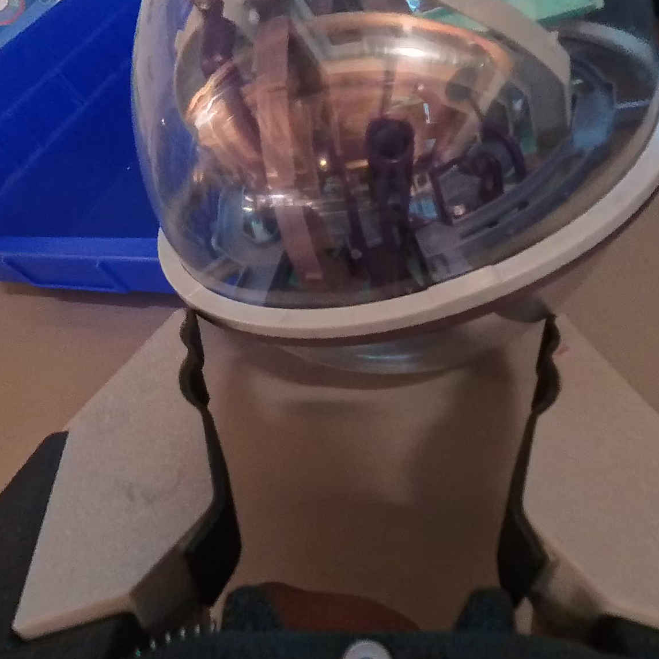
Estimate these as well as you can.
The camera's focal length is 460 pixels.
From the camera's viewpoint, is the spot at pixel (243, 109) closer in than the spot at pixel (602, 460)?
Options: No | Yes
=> No
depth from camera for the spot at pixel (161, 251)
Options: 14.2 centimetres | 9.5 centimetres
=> 14.2 centimetres
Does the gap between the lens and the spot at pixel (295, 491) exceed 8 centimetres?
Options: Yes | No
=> Yes
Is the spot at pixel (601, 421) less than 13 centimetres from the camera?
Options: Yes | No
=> Yes
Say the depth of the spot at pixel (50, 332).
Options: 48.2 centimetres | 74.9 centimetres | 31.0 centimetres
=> 31.0 centimetres
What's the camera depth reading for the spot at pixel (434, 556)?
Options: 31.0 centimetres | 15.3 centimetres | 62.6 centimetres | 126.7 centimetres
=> 15.3 centimetres
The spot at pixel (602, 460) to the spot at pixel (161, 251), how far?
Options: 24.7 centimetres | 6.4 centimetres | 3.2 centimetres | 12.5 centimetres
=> 12.5 centimetres
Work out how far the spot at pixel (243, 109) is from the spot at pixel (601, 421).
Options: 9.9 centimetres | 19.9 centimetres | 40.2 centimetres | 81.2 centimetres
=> 9.9 centimetres
